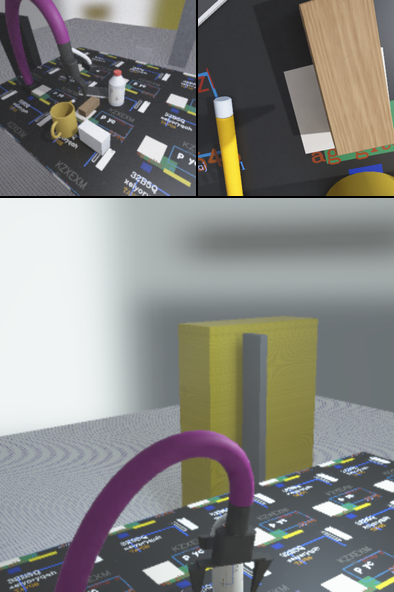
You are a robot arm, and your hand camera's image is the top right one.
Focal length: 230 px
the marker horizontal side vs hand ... left
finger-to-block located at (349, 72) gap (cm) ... 7
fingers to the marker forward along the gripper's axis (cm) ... 6
